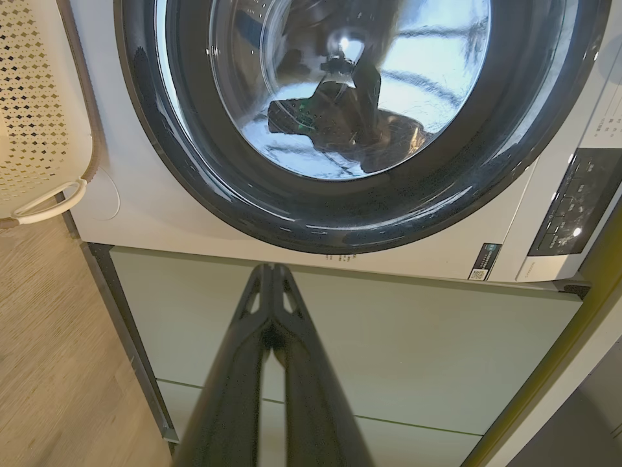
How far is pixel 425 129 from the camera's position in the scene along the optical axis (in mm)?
381

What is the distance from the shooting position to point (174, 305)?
23.13 inches

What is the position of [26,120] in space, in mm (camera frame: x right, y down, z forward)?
(-390, -156, 379)

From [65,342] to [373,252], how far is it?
0.585m

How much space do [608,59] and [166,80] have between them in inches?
18.22

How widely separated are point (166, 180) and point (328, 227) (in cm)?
24.3

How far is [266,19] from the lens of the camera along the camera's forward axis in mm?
345

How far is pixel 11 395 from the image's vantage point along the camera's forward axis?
1.426 ft

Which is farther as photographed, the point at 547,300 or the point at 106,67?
the point at 547,300

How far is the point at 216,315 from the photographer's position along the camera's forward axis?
0.586m

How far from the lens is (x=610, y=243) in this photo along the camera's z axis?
0.442 m

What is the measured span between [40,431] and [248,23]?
735mm

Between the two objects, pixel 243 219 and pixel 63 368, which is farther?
pixel 63 368

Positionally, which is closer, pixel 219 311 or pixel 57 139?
pixel 57 139

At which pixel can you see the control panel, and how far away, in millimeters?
[582, 200], 403 millimeters

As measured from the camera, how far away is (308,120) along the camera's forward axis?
0.391 meters

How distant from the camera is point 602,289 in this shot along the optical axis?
1.510 feet

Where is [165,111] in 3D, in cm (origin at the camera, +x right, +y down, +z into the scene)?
(-17.6, -14.8, 36.1)
